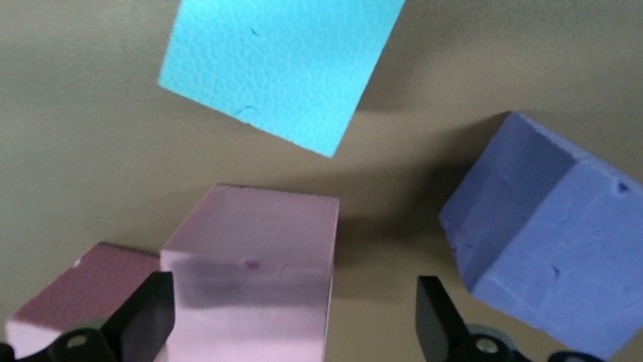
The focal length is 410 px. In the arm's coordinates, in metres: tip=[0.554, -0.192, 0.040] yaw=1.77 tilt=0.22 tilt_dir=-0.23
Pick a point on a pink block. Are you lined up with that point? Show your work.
Pink block: pixel (257, 280)
Where the gripper would land: (295, 296)
Offset right in the image ≈ -0.011 m
Offset up in the image ≈ 0.016 m
Image right, in the arm's axes = (cos(yaw), sin(yaw)) = (cos(1.77), sin(1.77)) = (-0.198, 0.980)
Image up, in the arm's axes = (-sin(yaw), cos(yaw)) = (-0.980, -0.198)
Move = offset right × image right + offset up × image up = -0.011 × (-0.198, 0.980) + 0.016 × (-0.980, -0.198) = (-0.014, -0.014) m
Goal = tip + move = (0.554, -0.192) + (-0.014, -0.014) = (0.540, -0.206) m
Distance to move = √((-0.014)² + (-0.014)²) = 0.01980 m
Lined up (within 0.02 m)? 0.01980 < 0.02, so yes
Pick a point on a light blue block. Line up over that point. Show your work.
Light blue block: pixel (286, 30)
Where the gripper would land: (295, 296)
Offset right in the image ≈ 0.005 m, after correcting for the viewing angle (in raw pixels, the point is left of the landing spot)
Offset up in the image ≈ 0.103 m
Image right, in the arm's axes = (cos(yaw), sin(yaw)) = (cos(1.77), sin(1.77)) = (-0.198, 0.980)
Image up, in the arm's axes = (-sin(yaw), cos(yaw)) = (-0.980, -0.198)
Move = offset right × image right + offset up × image up = 0.005 × (-0.198, 0.980) + 0.103 × (-0.980, -0.198) = (-0.102, -0.015) m
Goal = tip + move = (0.554, -0.192) + (-0.102, -0.015) = (0.452, -0.207) m
Distance to move = √((-0.102)² + (-0.015)²) = 0.103 m
Lined up before the move (within 0.02 m)? 0.103 ≥ 0.02, so no
